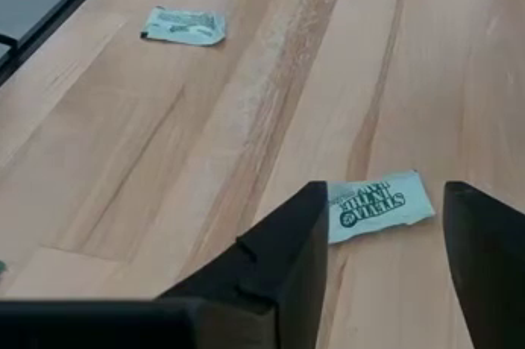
Where is the sachet vertically relative to where my hand is pointing, in the wrist camera image? Reply in plain English.
Answer:
Measured in the wrist cam image, the sachet's vertical distance from the end effector's aim line is 6.6 cm down.
Please estimate how far the sachet lies ahead of the gripper tips along its pointing axis. Reply in plain English.
Answer:
Looking down the gripper's axis, the fingertips are behind the sachet by 10.8 cm.
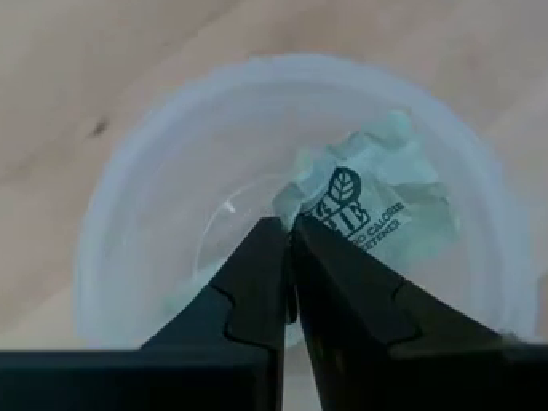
Where is the green-and-white sachet at 371,205 vertically relative to where my hand is pointing, in the wrist camera image? Reply in plain English.
Answer:
Measured in the wrist cam image, the green-and-white sachet at 371,205's vertical distance from the end effector's aim line is 0.5 cm up.
